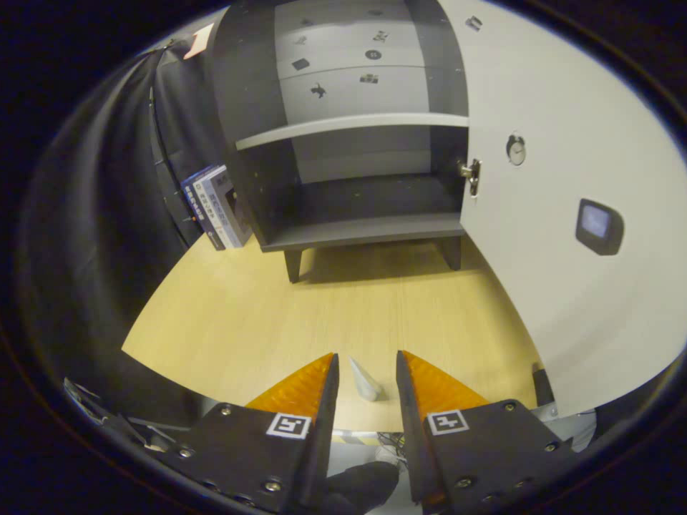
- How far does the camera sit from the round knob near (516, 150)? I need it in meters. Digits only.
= 0.159
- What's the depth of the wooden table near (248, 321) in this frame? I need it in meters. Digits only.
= 0.424
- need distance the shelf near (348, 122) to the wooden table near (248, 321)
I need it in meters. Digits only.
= 0.426
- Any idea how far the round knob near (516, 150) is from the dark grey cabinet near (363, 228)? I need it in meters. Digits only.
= 0.268
